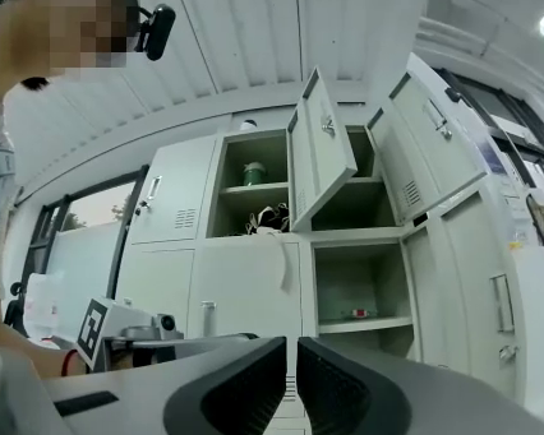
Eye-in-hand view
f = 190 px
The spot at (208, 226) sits 56.5 cm from the camera.
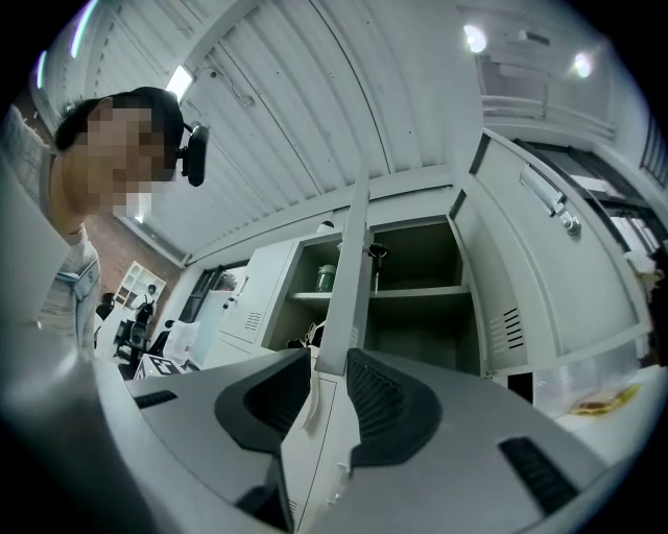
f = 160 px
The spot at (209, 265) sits 318.9 cm from the camera.
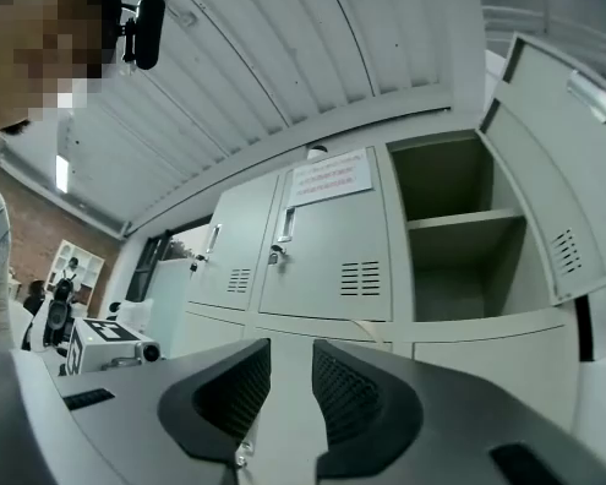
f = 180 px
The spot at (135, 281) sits 272.8 cm from the camera.
